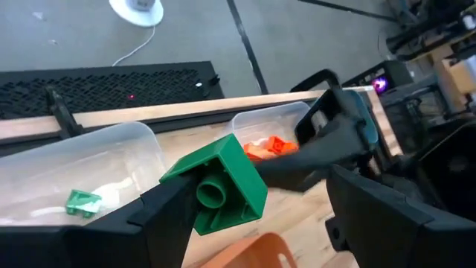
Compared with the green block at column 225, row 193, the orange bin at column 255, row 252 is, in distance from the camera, farther.
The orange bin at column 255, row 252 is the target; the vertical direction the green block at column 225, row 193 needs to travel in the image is down.
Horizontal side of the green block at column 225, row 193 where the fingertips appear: right
